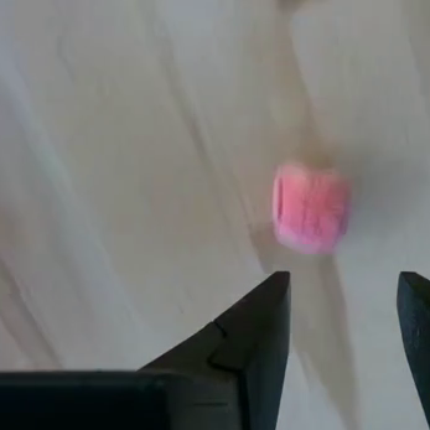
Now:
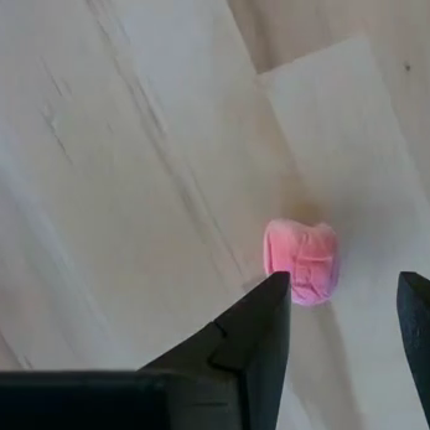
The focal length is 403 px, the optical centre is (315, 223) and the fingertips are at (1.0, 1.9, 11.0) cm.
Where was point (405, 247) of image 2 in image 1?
[415, 208]
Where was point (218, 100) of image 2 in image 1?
[237, 35]
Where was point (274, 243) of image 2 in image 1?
[285, 187]
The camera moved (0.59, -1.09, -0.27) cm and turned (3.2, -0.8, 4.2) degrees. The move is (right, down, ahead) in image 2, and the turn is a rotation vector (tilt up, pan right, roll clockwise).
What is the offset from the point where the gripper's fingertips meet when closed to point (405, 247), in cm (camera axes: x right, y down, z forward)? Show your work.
Match in image 1: (415, 208)
Lens distortion: small
Corrected for the turn = (415, 208) rotated by (-3.2, 0.8, -4.2) degrees = (420, 223)
Parallax in y = 223 - 247 = -24 px
Pixels from centre = 223 - 223 = 0 px
Depth = (focal length * move down - pixels from centre * move ahead) / parallax = (403 * (-1.09) - 0 * (-0.27)) / (-24) = (-439.27 - 0) / (-24) = -439.27 / (-24) = 18.3 cm
Right of the camera = (x - centre x) * depth / focal length = (405 - 315) * 18.3 / 403 = 4.1 cm
Down from the camera = (y - centre y) * depth / focal length = (247 - 223) * 18.3 / 403 = 1.1 cm
Offset = (right, down, depth) - fingertips = (4.1, 1.1, 18.3) - (1.0, 1.9, 11.0) = (3.1, -0.8, 7.3) cm
Between the fingers? no
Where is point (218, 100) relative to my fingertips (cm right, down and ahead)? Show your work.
Match in image 1: (237, 35)
Lens distortion: small
Corrected for the turn = (237, 35) rotated by (-3.2, 0.8, -4.2) degrees = (232, 68)
Parallax in y = 68 - 100 = -32 px
Pixels from centre = 68 - 223 = -155 px
Depth = (focal length * move down - pixels from centre * move ahead) / parallax = (403 * (-1.09) - (-155) * (-0.27)) / (-32) = (-439.27 - 41.85) / (-32) = -481.12 / (-32) = 15.0 cm
Right of the camera = (x - centre x) * depth / focal length = (218 - 315) * 15.0 / 403 = -3.6 cm
Down from the camera = (y - centre y) * depth / focal length = (100 - 223) * 15.0 / 403 = -4.6 cm
Offset = (right, down, depth) - fingertips = (-3.6, -4.6, 15.0) - (1.0, 1.9, 11.0) = (-4.6, -6.5, 4.0) cm
Between the fingers? no
